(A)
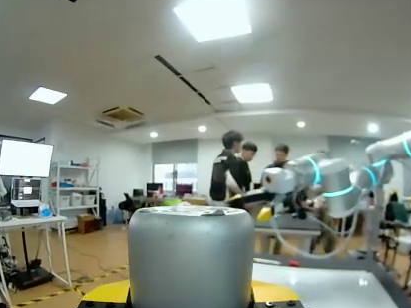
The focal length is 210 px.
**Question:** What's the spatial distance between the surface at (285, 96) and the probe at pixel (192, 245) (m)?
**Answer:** Straight-line distance, the surface at (285, 96) to the probe at pixel (192, 245): 3.77 m.

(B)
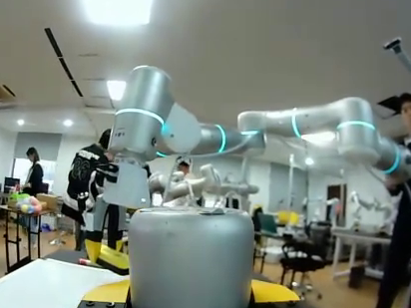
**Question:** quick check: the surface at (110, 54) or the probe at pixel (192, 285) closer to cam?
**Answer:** Measured from the camera, the closer of the surface at (110, 54) and the probe at pixel (192, 285) is the probe at pixel (192, 285).

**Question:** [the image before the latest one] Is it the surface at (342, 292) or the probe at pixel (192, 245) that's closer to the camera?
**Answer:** In the depth comparison of the surface at (342, 292) and the probe at pixel (192, 245), the closer one is the probe at pixel (192, 245).

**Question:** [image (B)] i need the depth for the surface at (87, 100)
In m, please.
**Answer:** The surface at (87, 100) is at a depth of 3.33 m.

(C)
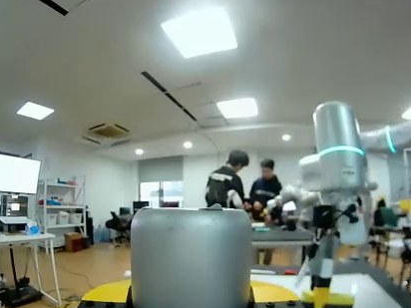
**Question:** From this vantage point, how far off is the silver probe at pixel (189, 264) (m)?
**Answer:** The estimated depth of the silver probe at pixel (189, 264) from the camera is 0.06 m.

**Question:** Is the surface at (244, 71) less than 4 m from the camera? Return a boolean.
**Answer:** True

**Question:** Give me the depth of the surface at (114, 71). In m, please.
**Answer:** Along the camera's viewing axis, the surface at (114, 71) is 2.35 m out.

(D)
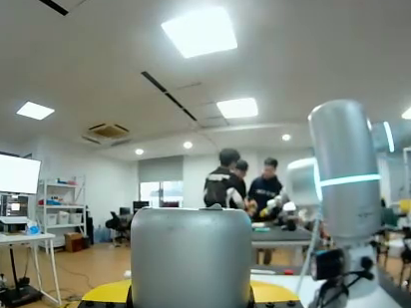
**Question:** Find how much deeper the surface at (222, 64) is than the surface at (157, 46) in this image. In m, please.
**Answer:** The extra depth of the surface at (222, 64) over the surface at (157, 46) is 0.38 m.

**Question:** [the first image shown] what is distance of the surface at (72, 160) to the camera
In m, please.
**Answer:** The surface at (72, 160) is at a depth of 4.17 m.

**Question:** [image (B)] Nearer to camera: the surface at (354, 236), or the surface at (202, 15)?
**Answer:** Comparing the surface at (354, 236) with the surface at (202, 15), the nearer to the camera is the surface at (202, 15).

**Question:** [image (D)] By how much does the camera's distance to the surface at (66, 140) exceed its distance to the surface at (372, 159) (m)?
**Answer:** From the camera, the surface at (66, 140) is more distant than the surface at (372, 159) by 4.11 m.

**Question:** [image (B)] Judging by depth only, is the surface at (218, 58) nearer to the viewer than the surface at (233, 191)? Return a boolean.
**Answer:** False

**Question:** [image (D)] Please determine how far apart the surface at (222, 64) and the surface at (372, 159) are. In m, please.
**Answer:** The straight-line distance between the surface at (222, 64) and the surface at (372, 159) is 2.46 m.

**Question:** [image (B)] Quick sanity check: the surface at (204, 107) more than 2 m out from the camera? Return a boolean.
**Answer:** True

